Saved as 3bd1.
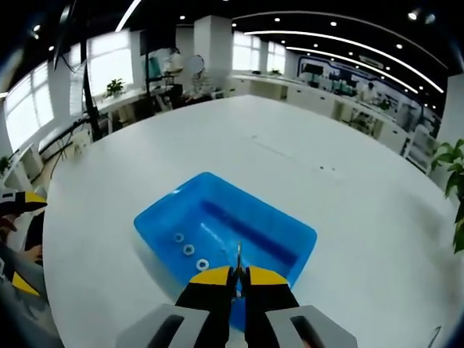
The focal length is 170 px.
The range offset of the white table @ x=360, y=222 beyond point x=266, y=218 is 0.03 m.
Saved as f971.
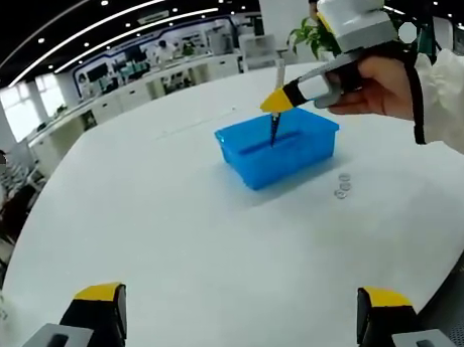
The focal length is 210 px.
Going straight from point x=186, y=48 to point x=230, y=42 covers 2.32 m.
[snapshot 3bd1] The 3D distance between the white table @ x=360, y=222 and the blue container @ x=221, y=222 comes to 0.24 m.
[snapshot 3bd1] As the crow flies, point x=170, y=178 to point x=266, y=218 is 0.20 m.
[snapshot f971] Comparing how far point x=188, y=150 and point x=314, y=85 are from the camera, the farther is point x=188, y=150.
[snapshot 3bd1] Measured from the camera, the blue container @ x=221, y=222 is 0.22 m away.
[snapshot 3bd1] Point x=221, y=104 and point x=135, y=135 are 0.44 m apart.
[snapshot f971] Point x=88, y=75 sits 4.18 m from the camera.
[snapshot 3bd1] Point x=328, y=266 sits 0.16 m from the camera.
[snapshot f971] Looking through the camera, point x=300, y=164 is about 0.30 m away.
